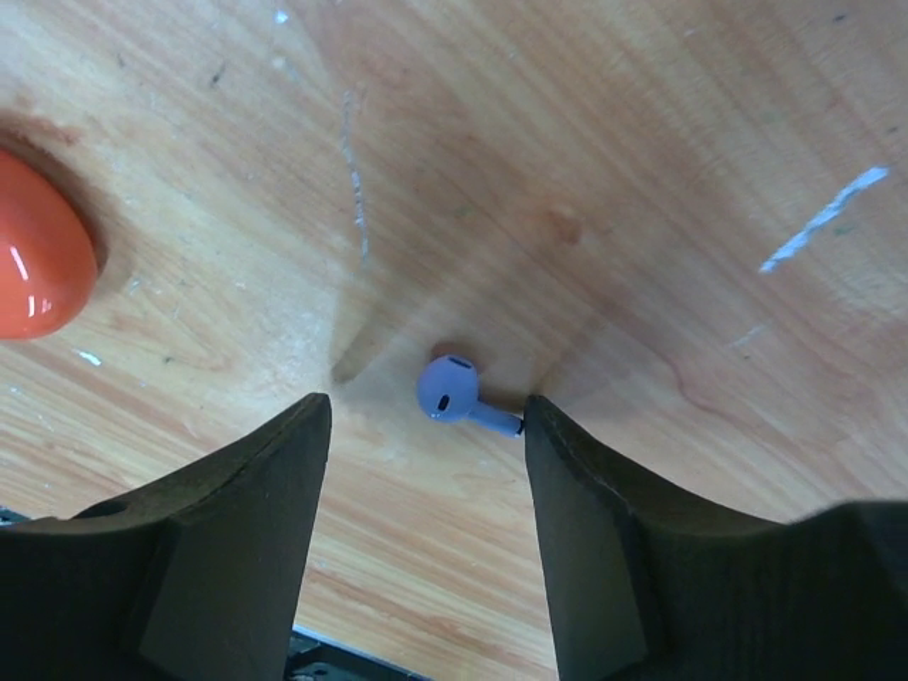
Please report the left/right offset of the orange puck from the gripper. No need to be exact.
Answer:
left: 78 mm
